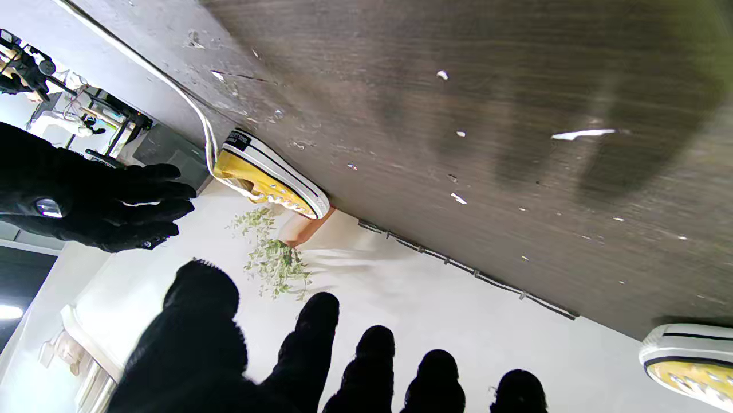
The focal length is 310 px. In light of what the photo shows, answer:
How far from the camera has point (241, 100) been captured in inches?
10.95

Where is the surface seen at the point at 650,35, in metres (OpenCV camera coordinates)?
(0.065, -0.041, 0.068)

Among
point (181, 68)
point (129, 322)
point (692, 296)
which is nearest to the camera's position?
point (692, 296)

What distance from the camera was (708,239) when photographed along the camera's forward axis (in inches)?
5.06

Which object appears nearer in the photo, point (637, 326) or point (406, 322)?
point (637, 326)

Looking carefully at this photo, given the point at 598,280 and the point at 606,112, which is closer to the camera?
the point at 606,112

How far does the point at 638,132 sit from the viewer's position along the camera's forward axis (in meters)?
0.095

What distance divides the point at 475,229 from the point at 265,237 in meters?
0.466

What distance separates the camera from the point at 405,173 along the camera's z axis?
246 millimetres

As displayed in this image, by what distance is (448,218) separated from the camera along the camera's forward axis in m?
0.310

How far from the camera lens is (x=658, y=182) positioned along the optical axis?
4.38 inches

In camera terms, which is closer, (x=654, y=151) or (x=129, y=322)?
(x=654, y=151)

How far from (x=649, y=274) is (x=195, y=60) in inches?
13.76

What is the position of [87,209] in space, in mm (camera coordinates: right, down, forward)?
(-234, -12, 271)

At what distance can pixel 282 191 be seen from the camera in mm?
448

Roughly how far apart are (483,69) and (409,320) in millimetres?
455

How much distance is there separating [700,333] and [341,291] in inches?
17.34

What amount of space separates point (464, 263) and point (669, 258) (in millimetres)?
348

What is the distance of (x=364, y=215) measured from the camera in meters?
0.555

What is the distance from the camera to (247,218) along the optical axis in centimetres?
69.8

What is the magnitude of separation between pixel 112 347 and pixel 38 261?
3.575 metres

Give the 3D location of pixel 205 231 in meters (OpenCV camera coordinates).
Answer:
(-0.344, 0.019, 0.719)

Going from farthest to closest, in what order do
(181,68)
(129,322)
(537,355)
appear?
(129,322), (537,355), (181,68)
